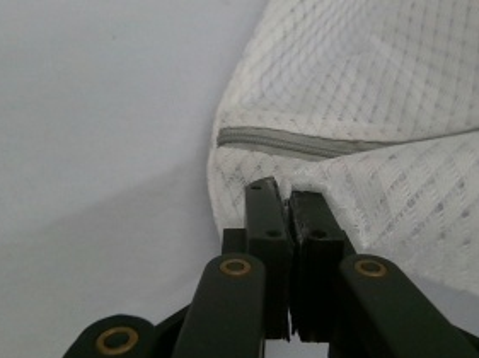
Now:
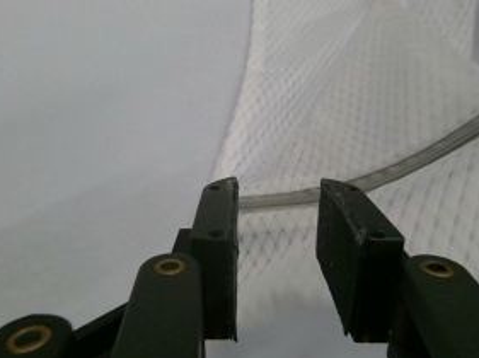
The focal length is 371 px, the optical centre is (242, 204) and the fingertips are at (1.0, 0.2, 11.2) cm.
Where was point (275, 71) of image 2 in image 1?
out of view
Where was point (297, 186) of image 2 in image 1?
[344, 133]
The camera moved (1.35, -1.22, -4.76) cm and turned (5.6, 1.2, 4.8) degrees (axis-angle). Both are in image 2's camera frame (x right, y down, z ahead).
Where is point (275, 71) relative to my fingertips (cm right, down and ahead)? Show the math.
In image 1: out of view, so can't triangulate
Estimated depth ≈ 25.8 cm
Right of the camera = (x - centre x) * depth / focal length = (275 - 242) * 25.8 / 371 = 2.3 cm
Down from the camera = (y - centre y) * depth / focal length = (71 - 204) * 25.8 / 371 = -9.2 cm
Offset = (right, down, depth) - fingertips = (2.3, -9.2, 25.8) - (1.0, 0.2, 11.2) = (1.3, -9.4, 14.6) cm
Between the fingers? no
